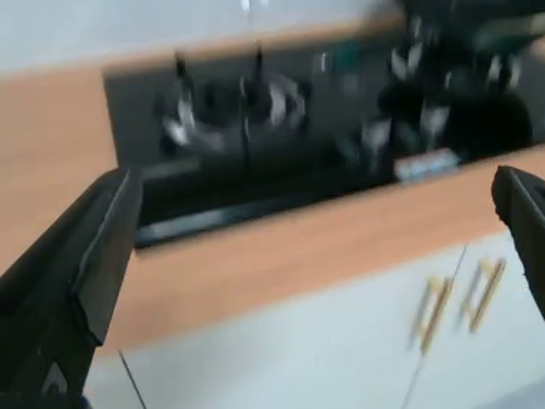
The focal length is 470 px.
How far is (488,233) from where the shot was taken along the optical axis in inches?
20.68

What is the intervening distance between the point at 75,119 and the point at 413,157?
18.29 inches

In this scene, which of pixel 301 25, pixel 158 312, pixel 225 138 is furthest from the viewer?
pixel 301 25

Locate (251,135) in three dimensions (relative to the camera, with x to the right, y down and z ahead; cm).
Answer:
(-2.8, -9.3, 63.3)

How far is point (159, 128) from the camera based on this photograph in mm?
642

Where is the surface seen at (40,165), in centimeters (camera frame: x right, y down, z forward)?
(-28.5, -4.8, 58.4)

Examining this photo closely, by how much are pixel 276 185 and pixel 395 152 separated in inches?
6.70

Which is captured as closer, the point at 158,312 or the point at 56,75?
the point at 158,312

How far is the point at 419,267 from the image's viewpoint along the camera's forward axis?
1.723 feet

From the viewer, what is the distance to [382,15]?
1.04 metres

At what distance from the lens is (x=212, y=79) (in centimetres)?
73.0

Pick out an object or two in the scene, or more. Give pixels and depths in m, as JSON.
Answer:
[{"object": "hob", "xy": [360, 118], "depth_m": 0.662}]

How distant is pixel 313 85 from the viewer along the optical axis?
28.36 inches

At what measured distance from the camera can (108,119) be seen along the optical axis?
657 mm

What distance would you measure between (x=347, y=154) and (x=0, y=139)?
17.94 inches

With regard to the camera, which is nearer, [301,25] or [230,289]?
[230,289]

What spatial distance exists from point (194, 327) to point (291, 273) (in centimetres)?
11.0

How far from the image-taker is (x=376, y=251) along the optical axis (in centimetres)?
50.8
